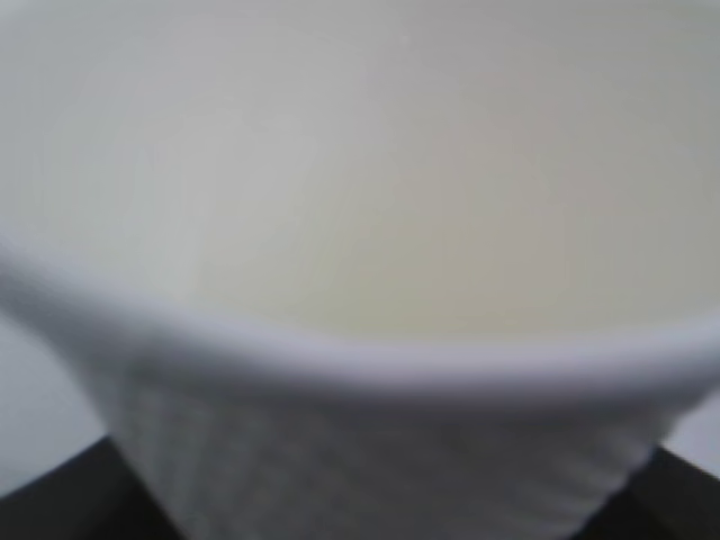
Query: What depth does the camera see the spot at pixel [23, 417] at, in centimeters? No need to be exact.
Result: about 19 cm
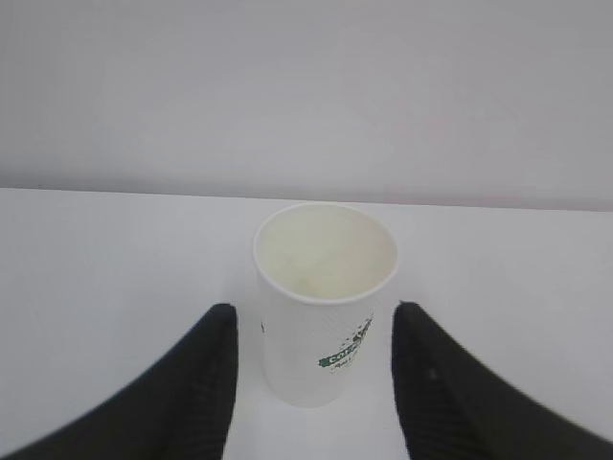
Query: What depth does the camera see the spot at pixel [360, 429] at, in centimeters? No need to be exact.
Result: about 30 cm
